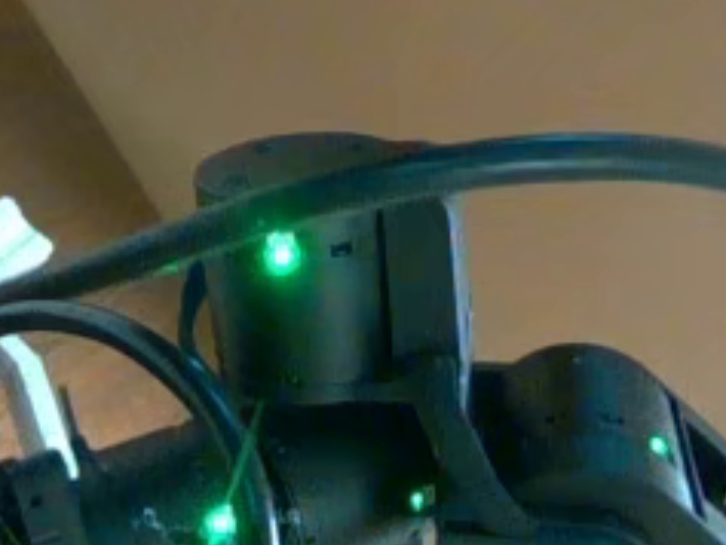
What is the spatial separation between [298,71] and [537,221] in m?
0.248

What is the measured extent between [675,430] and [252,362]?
0.126 metres

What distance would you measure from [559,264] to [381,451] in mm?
600

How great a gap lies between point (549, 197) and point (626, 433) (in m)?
0.585

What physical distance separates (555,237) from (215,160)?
0.615 meters

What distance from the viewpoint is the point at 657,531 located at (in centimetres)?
26.2

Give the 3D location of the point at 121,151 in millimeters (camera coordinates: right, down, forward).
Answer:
(-238, -118, 956)

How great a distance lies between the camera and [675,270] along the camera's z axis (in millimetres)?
831

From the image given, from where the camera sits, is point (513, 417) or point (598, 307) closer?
point (513, 417)

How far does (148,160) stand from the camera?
0.954 metres

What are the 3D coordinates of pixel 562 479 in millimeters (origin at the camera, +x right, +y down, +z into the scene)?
(50, 52, 259)

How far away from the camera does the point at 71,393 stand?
0.727 m

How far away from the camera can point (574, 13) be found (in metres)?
0.803

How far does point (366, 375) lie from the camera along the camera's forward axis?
0.854ft

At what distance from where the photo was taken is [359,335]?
25.6cm

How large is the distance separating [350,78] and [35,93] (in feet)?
0.939

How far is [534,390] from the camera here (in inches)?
11.50

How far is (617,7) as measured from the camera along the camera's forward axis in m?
0.792

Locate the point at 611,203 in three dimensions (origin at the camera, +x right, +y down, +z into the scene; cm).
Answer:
(20.0, -5.7, 83.2)
